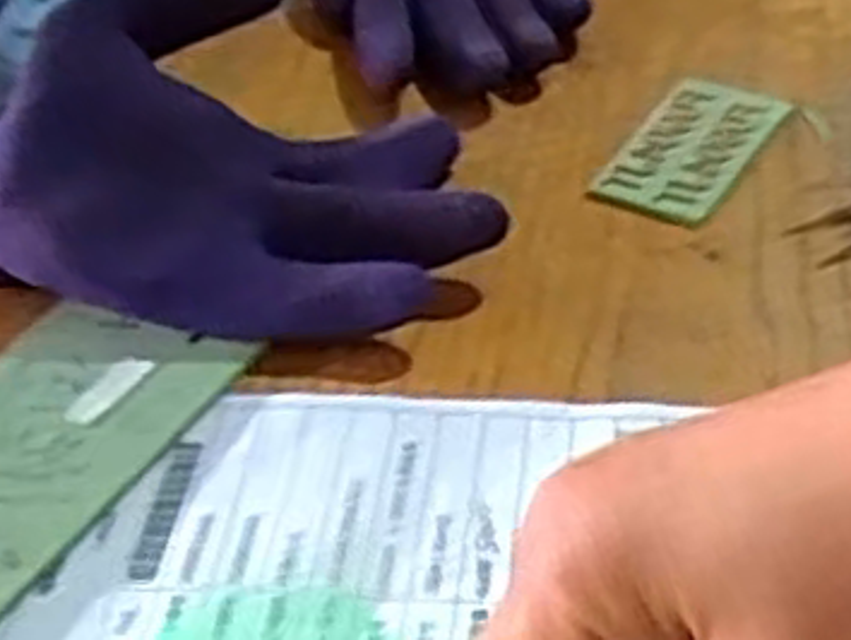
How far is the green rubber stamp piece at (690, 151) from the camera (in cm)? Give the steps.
Edges: (588, 192), (792, 106)
Physical size: about 7.4 cm
Apparent size = sqrt((792 - 588)^2 + (192 - 106)^2) = 221 px
Focal length: about 1530 px
Depth = focal length * physical size / apparent size = 1530 * 7.4 / 221 = 51.2 cm
